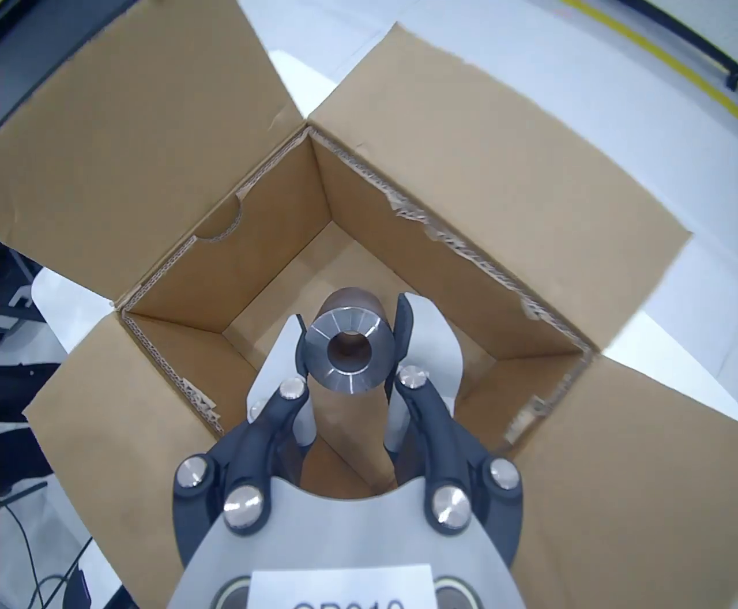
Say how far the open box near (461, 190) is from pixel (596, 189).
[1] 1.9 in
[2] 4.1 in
[2]
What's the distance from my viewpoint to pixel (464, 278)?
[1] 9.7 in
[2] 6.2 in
[1]
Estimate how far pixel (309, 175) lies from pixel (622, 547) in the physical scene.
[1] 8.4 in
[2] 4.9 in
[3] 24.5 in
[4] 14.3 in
[4]
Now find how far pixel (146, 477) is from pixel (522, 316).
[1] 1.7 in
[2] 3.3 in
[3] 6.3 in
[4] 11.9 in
[4]
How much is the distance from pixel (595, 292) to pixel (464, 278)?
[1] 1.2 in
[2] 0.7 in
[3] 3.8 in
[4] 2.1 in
[3]
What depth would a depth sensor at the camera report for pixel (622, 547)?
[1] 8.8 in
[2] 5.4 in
[2]
